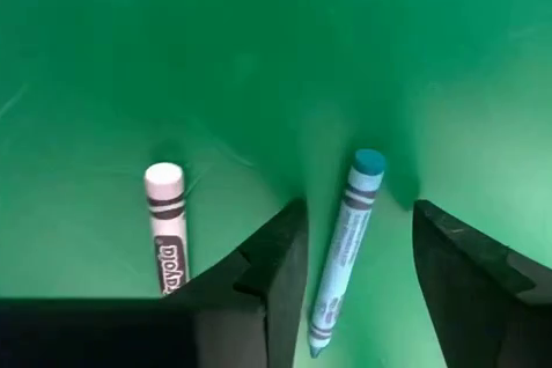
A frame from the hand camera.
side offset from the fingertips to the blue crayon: Left 0.7 centimetres.
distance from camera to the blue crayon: 10.4 centimetres.
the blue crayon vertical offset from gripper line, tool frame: Down 0.1 centimetres.
